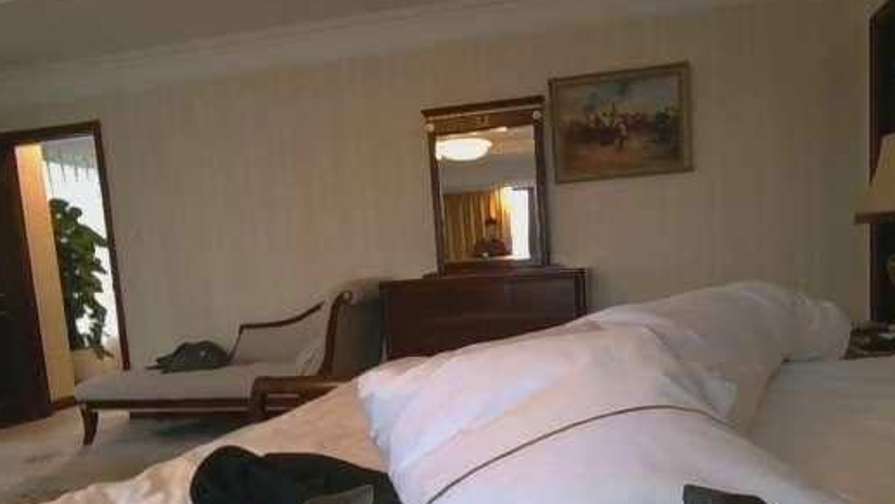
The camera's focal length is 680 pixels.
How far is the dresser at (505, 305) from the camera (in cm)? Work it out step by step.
True size ≈ 109.6 cm
Endpoints: (385, 319), (586, 297)
Apparent size = √((586 - 385)² + (319 - 297)²) = 202 px
Distance = focal length · true size / apparent size = 680 · 109.6 / 202 = 369.0 cm
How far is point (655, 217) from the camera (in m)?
3.77
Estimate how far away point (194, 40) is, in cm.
409.7
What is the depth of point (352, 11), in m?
3.81
